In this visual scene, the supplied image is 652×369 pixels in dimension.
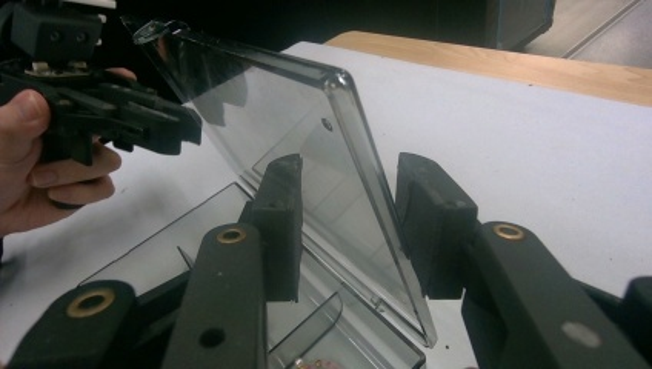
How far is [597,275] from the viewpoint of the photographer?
0.182 metres

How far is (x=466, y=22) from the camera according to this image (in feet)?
4.454

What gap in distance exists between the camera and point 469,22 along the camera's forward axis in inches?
53.29

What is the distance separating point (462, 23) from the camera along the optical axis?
136.8cm

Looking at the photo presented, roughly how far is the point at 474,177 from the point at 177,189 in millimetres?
281

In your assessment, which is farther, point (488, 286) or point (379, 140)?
point (379, 140)

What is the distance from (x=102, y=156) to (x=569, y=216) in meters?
0.337

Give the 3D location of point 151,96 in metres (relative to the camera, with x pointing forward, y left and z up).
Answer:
(0.231, 0.121, 0.062)

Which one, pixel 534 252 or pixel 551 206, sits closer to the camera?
pixel 534 252

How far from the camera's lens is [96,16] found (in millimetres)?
235

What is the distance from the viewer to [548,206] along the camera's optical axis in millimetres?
221

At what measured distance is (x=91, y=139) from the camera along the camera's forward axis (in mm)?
220

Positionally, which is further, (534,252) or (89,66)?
(89,66)

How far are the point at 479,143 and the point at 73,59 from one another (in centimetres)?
31.9

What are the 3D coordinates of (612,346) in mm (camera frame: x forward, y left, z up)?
(47, -41, -23)

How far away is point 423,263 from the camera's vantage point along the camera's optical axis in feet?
0.277

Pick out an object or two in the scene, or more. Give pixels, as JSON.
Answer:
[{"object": "lid", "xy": [262, 99]}]

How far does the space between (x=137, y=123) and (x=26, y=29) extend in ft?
0.327
